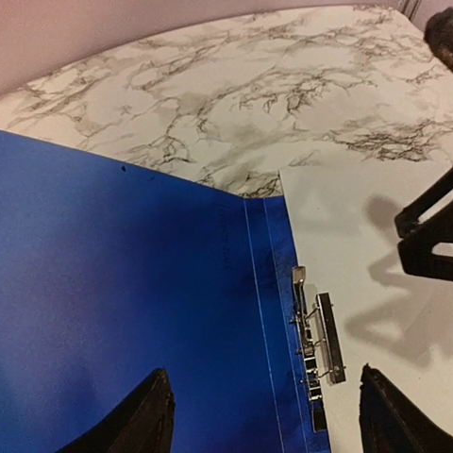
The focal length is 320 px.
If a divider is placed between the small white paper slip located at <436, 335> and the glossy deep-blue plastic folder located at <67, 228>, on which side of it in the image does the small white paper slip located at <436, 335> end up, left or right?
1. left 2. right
2.
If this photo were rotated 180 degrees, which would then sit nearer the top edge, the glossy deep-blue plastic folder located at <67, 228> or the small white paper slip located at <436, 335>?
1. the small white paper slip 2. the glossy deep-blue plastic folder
1.
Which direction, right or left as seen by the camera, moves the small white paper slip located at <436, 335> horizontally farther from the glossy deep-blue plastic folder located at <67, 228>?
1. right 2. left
1.
